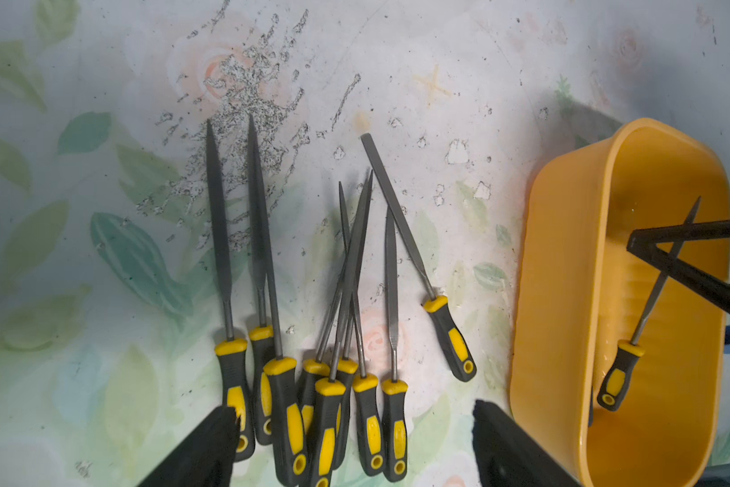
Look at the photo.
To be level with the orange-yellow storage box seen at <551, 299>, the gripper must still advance 10 cm.
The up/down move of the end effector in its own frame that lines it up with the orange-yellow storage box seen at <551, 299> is 4 cm down.
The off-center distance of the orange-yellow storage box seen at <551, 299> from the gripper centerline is 14 cm right.
